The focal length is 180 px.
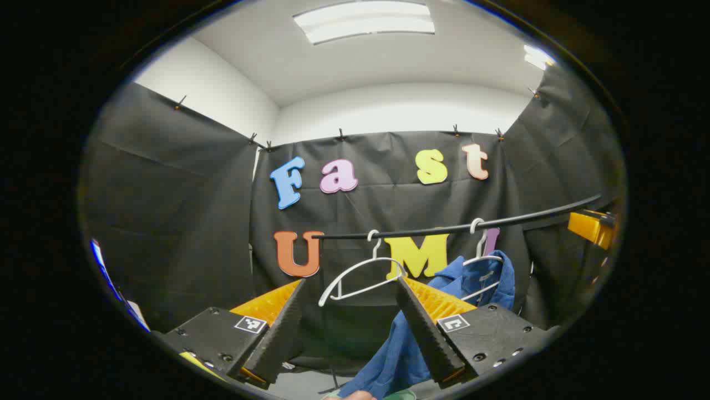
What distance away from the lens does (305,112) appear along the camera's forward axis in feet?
6.531

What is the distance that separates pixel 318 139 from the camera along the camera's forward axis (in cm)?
107.5

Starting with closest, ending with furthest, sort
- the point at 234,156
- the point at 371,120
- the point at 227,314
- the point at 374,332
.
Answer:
the point at 227,314
the point at 374,332
the point at 234,156
the point at 371,120

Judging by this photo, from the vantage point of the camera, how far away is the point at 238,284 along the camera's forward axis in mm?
696

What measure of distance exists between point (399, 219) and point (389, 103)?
1767 mm

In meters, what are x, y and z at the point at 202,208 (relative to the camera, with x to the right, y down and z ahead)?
(-0.709, 0.027, 0.613)

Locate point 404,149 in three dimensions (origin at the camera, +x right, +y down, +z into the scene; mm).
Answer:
(298, -354, 955)

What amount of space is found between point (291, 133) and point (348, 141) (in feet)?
4.181

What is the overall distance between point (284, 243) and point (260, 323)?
92.0 centimetres

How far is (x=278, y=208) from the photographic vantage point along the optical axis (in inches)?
38.25

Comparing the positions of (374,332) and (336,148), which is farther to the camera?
(336,148)

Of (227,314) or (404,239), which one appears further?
(404,239)

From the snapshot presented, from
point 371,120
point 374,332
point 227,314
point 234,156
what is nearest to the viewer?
point 227,314

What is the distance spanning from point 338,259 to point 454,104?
7.065ft

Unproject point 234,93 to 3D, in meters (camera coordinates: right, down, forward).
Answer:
(-1.305, -1.376, 1.250)

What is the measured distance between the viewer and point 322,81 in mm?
1836

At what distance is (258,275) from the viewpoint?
87.7cm

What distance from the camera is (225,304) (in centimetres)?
57.1

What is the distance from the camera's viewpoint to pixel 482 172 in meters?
0.823

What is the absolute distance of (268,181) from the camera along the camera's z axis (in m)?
1.021

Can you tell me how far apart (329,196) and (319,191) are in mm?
65

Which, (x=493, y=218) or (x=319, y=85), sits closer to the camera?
(x=493, y=218)

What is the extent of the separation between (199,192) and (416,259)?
3.595 feet
